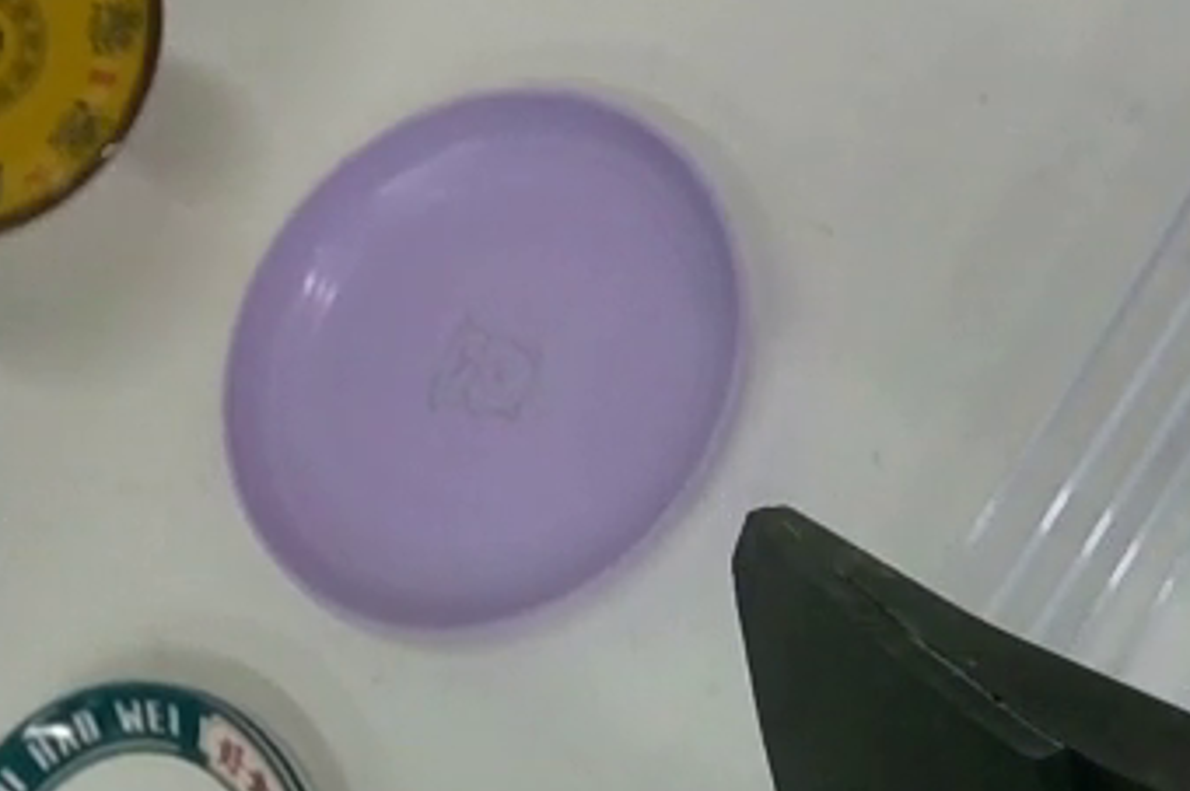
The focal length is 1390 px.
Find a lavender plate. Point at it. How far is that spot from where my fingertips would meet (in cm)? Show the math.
Where the fingertips would meet: pixel (353, 543), depth ≈ 14.9 cm
Lavender plate: pixel (491, 327), depth ≈ 49.7 cm
Ahead = object depth − fingertip depth = 49.7 − 14.9 = 34.8 cm
Right of the fingertips ≈ 3.7 cm
Down from the fingertips ≈ -3.2 cm
Straight-line distance = √(ahead² + right² + down²) = √(34.8² + 3.7² + (-3.2)²) = 35.1 cm
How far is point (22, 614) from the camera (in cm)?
56.4
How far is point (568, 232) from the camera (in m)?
0.494
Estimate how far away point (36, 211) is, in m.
0.487
